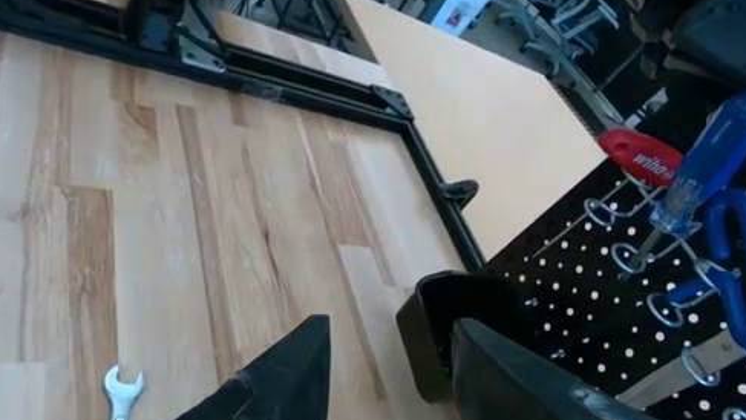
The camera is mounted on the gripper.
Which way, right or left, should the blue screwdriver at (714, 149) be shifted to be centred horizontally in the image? Left.
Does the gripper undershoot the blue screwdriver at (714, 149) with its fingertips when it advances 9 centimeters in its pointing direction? Yes.
